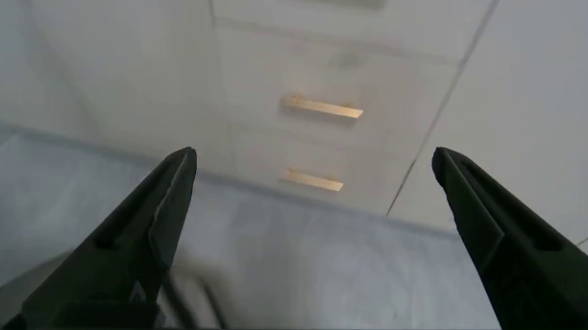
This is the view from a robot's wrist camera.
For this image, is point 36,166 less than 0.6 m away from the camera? no
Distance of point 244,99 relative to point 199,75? 0.102 m or so.
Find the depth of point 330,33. It's roughly 0.505 m from the lens.
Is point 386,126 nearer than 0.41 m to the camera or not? no
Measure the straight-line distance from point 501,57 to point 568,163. ~0.288 m
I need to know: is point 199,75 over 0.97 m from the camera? no
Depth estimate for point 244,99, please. Depth: 0.661 m.
